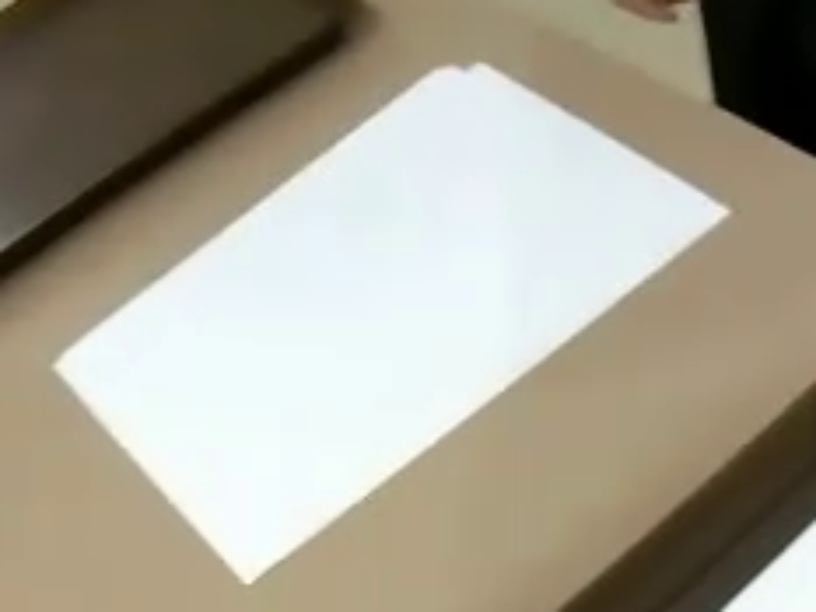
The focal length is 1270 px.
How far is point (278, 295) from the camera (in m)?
0.679
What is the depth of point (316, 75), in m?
0.800
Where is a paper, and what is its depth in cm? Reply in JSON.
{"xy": [471, 229], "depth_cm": 66.6}
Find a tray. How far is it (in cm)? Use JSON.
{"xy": [176, 22], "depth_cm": 89.4}
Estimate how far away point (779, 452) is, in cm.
49.4
